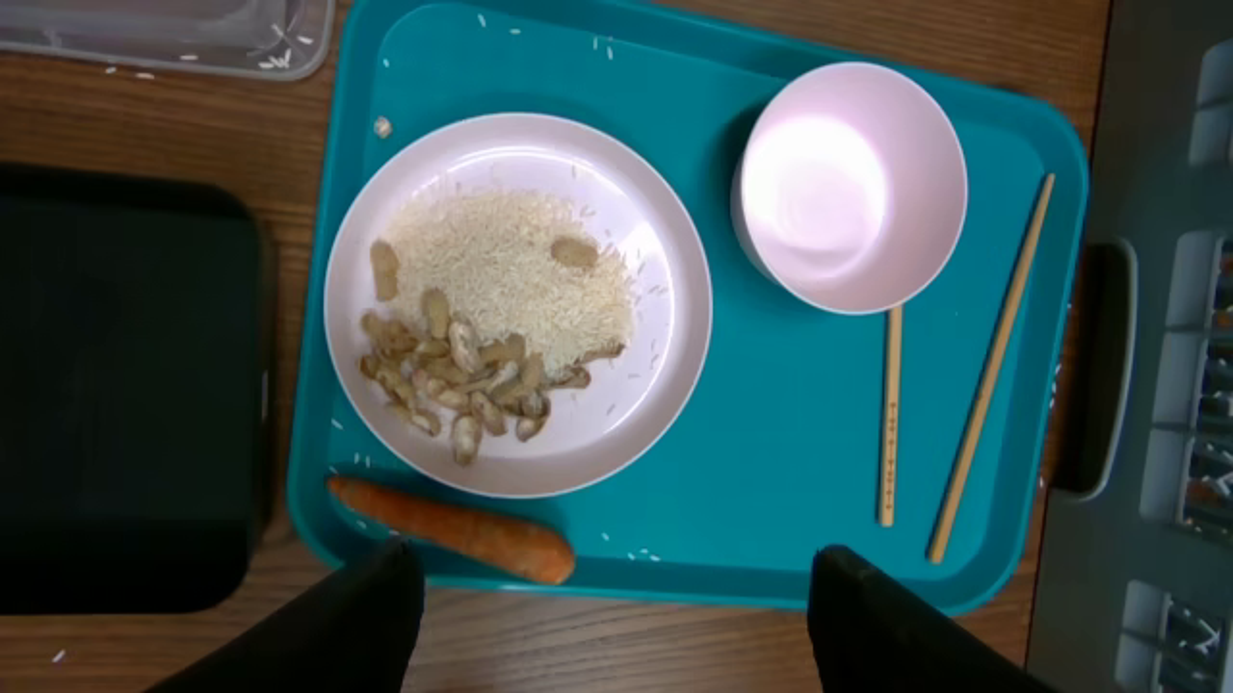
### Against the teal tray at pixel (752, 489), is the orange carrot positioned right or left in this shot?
left

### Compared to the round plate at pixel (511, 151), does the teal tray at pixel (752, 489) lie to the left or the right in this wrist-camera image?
right

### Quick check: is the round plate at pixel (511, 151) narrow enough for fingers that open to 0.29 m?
yes

